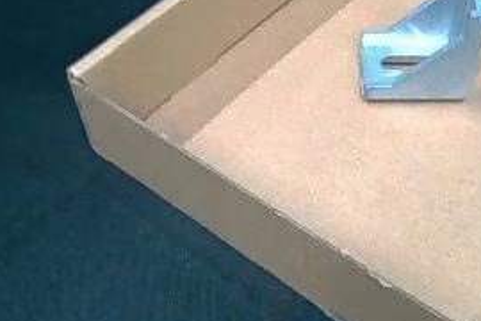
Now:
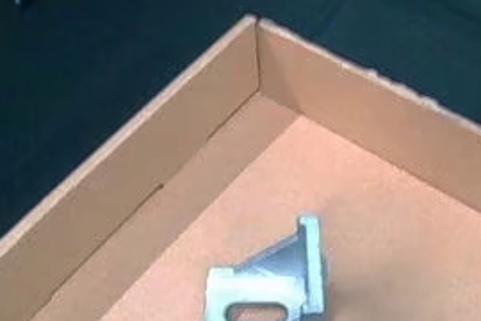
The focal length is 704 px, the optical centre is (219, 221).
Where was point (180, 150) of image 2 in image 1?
out of view
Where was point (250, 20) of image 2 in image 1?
out of view
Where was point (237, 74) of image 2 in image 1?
out of view
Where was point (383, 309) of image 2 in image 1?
out of view
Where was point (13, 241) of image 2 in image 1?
out of view
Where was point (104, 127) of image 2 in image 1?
out of view
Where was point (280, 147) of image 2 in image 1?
out of view
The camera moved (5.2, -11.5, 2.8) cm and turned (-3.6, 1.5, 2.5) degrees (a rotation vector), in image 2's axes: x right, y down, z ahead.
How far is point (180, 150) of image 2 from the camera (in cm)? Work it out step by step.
Same point in image 1: out of view, so can't triangulate
Depth by eye ≈ 28.5 cm
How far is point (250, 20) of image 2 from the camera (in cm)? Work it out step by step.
Same point in image 1: out of view, so can't triangulate
Depth by eye ≈ 28.0 cm
